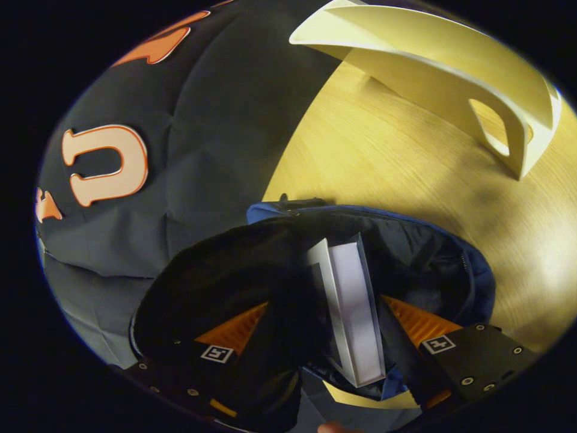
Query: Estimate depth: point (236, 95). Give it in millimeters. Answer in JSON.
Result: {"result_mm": 341}
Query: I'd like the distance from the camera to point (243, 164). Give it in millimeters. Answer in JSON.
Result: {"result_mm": 517}
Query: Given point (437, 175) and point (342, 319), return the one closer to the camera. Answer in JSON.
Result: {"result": "point (342, 319)"}
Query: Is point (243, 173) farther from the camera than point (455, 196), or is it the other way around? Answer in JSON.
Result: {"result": "point (243, 173)"}
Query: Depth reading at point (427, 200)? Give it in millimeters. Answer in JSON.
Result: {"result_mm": 175}
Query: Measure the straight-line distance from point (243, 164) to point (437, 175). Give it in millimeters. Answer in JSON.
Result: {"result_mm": 472}
